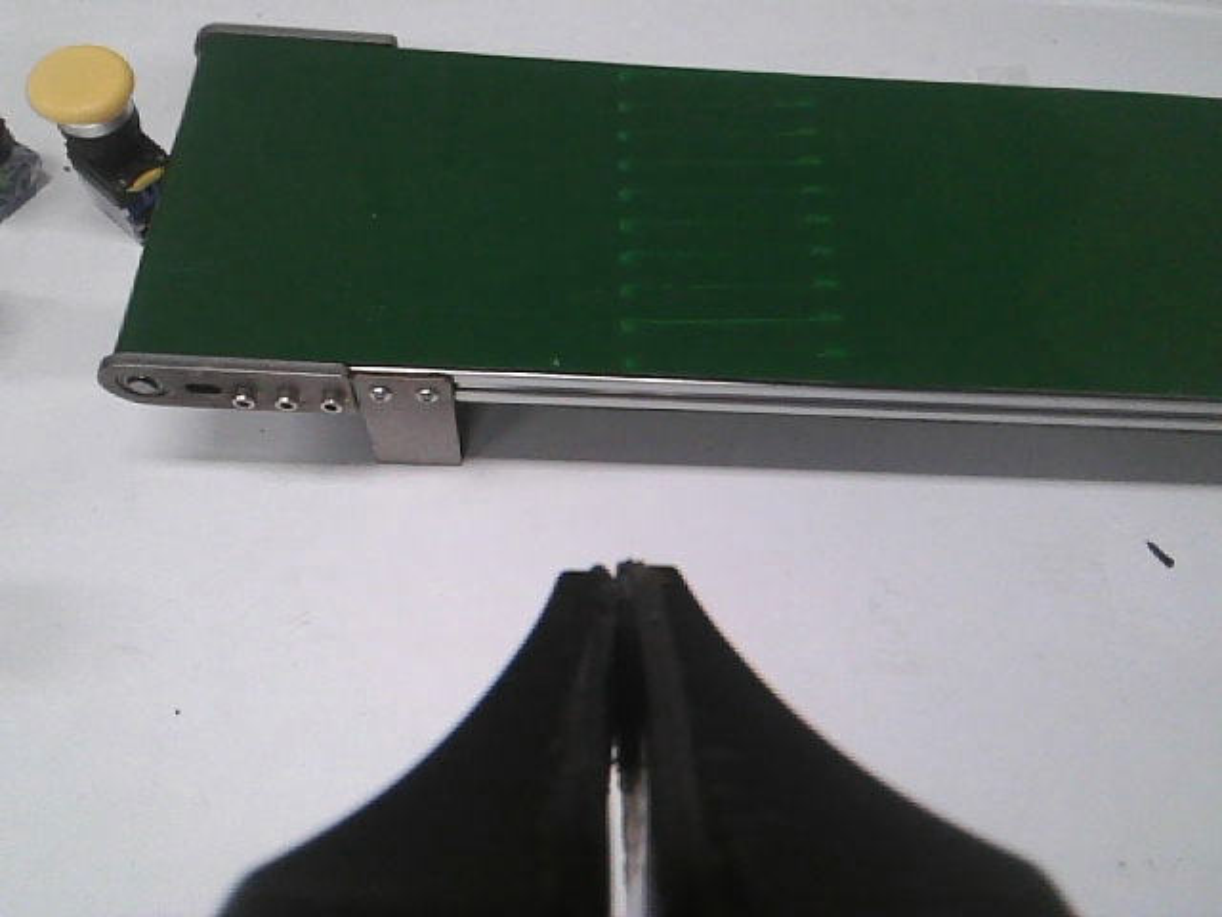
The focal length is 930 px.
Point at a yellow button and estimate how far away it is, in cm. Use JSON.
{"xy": [83, 85], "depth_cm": 35.1}
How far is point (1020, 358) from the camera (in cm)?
33.6
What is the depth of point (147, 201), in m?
0.389
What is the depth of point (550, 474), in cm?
37.7
